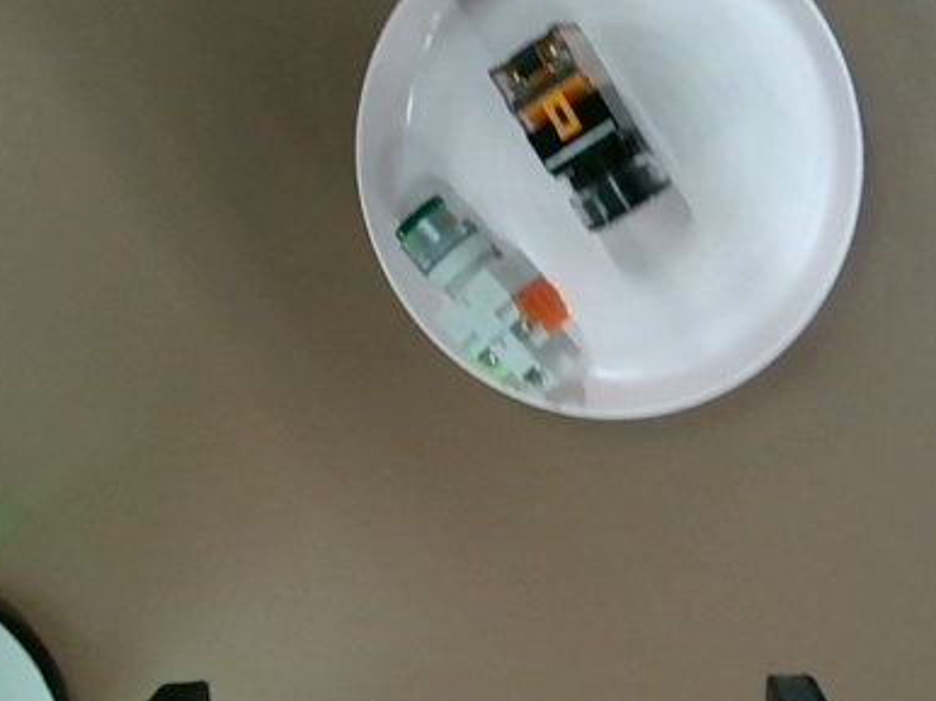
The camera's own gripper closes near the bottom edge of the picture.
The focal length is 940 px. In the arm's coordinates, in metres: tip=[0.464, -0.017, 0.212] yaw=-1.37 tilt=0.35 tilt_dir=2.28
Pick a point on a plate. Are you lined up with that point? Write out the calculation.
Plate: at (687, 294)
Where the gripper would land: (681, 364)
Error right in the image ≈ 0.001 m
Error up in the image ≈ 0.026 m
Image right, in the arm's axes = (cos(yaw), sin(yaw)) = (cos(-1.37), sin(-1.37)) = (0.199, -0.980)
Image up, in the arm's axes = (-sin(yaw), cos(yaw)) = (0.980, 0.199)
Move = error right × image right + error up × image up = 0.001 × (0.199, -0.980) + 0.026 × (0.980, 0.199) = (0.026, 0.004) m
New position = tip + move = (0.464, -0.017) + (0.026, 0.004) = (0.490, -0.013) m
Length of the move = √(0.026² + 0.004²) = 0.026 m
Lined up (within 0.02 m)? 0.026 ≥ 0.02, so no
